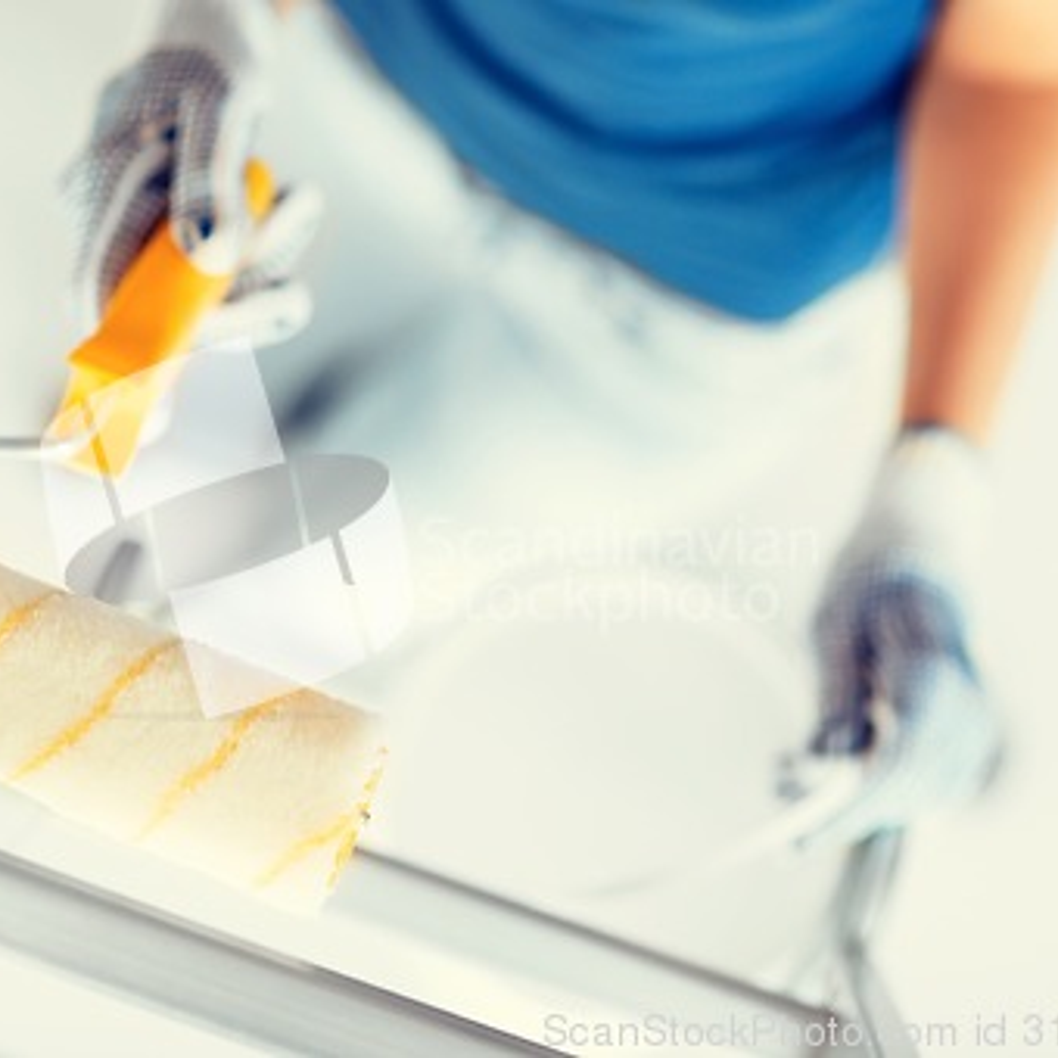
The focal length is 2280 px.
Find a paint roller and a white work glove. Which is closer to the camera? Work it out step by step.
Paint roller: at (17, 679), depth ≈ 69.9 cm
White work glove: at (903, 645), depth ≈ 102.0 cm
Comparison: 69.9 < 102.0
Closer: paint roller
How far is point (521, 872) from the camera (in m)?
1.332
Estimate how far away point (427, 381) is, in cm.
122.3
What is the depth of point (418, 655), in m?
1.366
